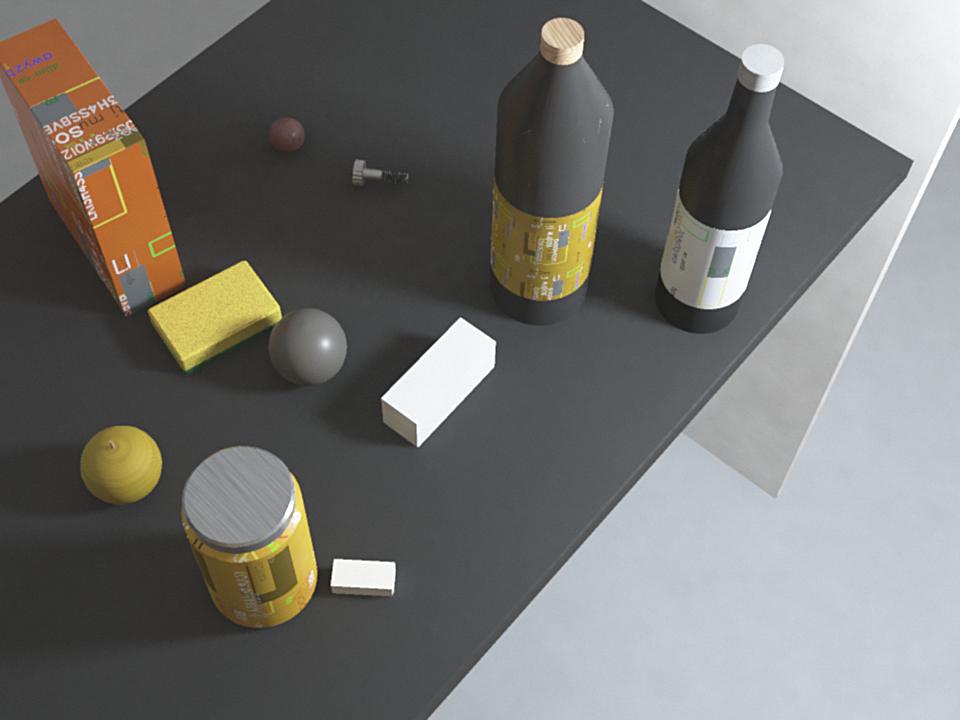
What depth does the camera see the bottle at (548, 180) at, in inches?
40.4
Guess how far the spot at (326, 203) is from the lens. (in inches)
49.8
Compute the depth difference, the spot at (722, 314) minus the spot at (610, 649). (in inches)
-27.0
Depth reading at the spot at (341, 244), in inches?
48.8
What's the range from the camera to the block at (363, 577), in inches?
41.4
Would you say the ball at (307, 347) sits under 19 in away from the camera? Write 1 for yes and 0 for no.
0
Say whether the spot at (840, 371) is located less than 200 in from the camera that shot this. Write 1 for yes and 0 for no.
1
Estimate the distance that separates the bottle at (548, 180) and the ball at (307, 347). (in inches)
9.7
